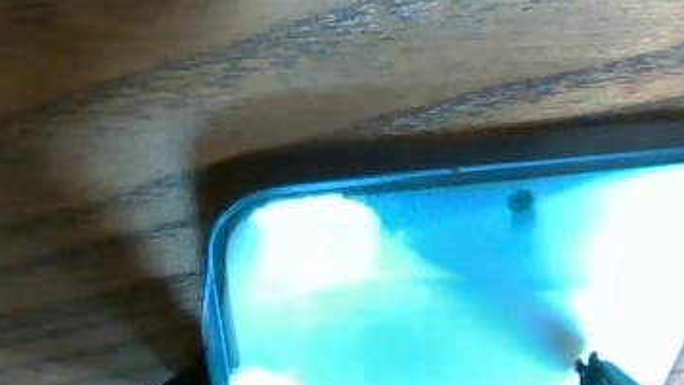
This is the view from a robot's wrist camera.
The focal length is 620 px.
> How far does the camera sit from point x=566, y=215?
Close to 0.082 metres.
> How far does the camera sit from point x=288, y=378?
Close to 0.092 metres.
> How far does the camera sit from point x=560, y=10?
Close to 0.070 metres.
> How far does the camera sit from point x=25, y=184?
Close to 0.072 metres.
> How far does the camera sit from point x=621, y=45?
Close to 0.075 metres.
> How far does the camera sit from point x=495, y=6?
Close to 0.069 metres.
